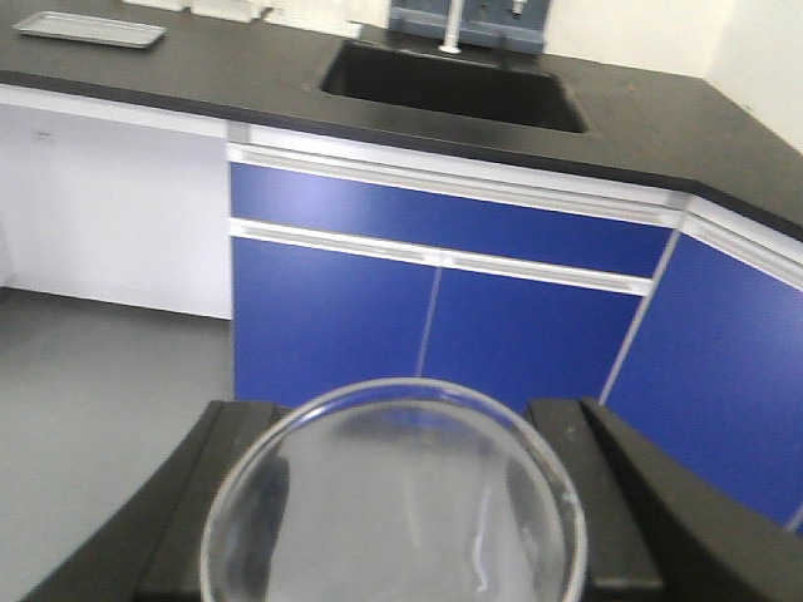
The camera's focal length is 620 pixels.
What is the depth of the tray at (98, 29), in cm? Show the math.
Physical size: about 24.8 cm
Endpoints: (23, 21), (158, 37)
Size in the image = sqrt((158 - 23)^2 + (37 - 21)^2) = 136 px
Depth = focal length * physical size / size in the image = 620 * 24.8 / 136 = 113.1 cm
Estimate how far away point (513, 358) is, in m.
1.270
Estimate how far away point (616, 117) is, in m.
1.245
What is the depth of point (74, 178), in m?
1.492
